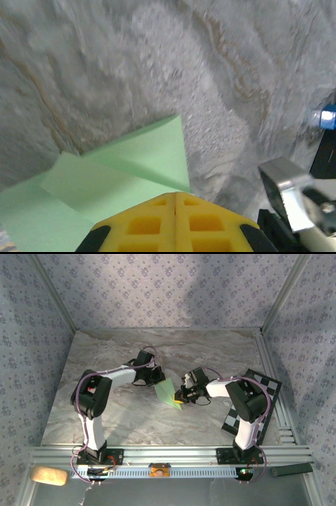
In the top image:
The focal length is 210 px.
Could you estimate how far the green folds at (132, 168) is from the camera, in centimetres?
11.2 centimetres
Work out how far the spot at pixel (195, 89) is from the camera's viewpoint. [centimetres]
13.6 centimetres
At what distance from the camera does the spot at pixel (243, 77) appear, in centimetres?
16.9 centimetres
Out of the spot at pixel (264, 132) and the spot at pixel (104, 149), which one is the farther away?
the spot at pixel (264, 132)
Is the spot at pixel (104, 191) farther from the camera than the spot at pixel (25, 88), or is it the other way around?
the spot at pixel (104, 191)
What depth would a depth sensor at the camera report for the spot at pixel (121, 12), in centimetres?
9.5 centimetres
